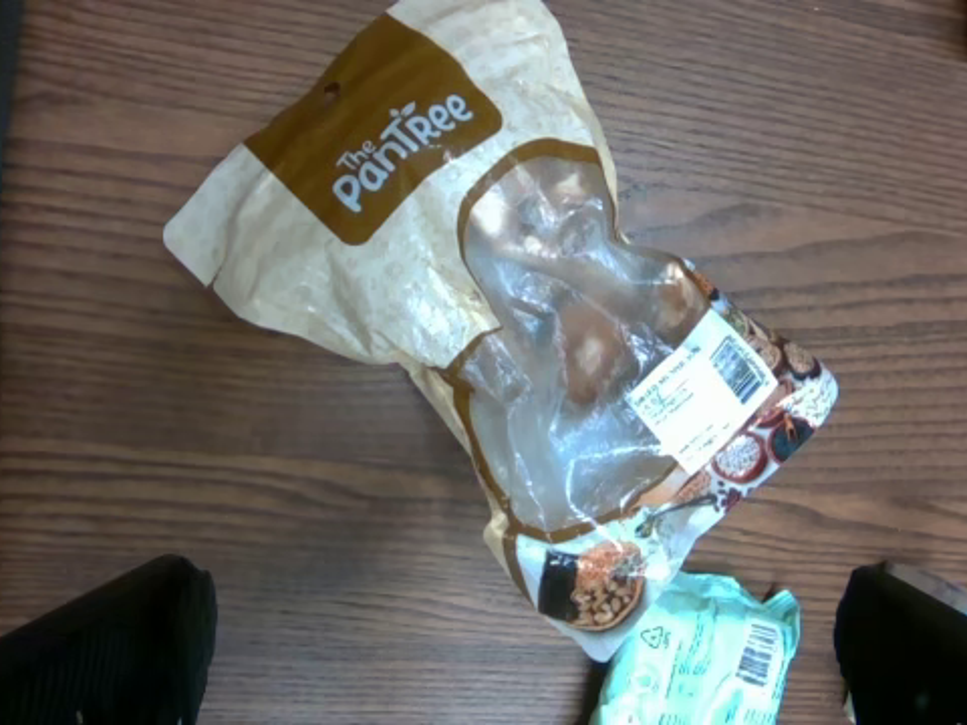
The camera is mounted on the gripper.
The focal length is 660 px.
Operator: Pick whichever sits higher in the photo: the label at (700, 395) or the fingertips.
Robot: In the photo, the label at (700, 395) appears higher than the fingertips.
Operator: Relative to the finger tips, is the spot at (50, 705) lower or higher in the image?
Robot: In the image, the spot at (50, 705) appears lower than the finger tips.
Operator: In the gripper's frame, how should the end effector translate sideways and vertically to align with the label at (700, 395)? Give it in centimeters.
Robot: The sideways and vertical offset from the gripper's axis to the label at (700, 395) is 6.5 centimeters to the right and 4.0 centimeters down.
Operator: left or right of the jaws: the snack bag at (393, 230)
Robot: Left.
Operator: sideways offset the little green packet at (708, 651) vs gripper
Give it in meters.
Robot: From here, 0.075 meters to the right.
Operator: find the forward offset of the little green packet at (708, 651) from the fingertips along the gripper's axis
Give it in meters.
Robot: 0.111 meters or so.
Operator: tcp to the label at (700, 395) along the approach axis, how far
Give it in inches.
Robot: 5.3 inches more.
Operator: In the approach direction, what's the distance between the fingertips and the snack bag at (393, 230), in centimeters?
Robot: The snack bag at (393, 230): 12.6 centimeters.
